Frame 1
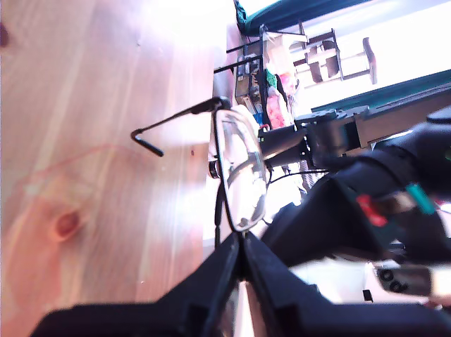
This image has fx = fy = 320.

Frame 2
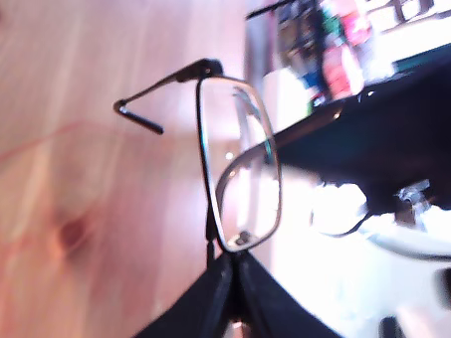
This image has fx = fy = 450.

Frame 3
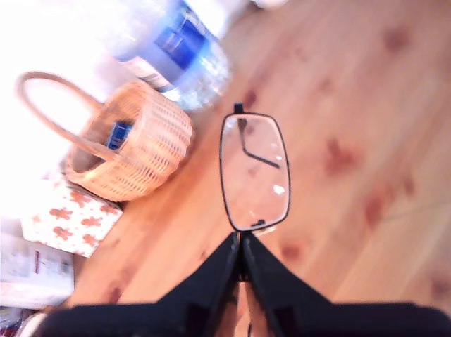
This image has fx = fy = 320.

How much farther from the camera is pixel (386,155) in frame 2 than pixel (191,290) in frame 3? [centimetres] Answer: 10.1 centimeters.
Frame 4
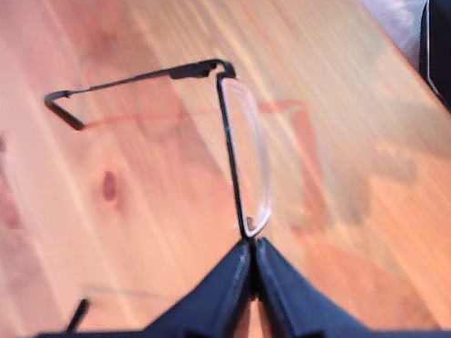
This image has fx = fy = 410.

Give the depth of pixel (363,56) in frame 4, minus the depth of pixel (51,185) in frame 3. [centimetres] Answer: -41.8 centimeters.
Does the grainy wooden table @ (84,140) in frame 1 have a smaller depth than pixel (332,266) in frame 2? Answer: Yes.
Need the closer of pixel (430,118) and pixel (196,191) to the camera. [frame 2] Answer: Pixel (430,118).
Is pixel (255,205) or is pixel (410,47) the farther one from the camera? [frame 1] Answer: Pixel (410,47).
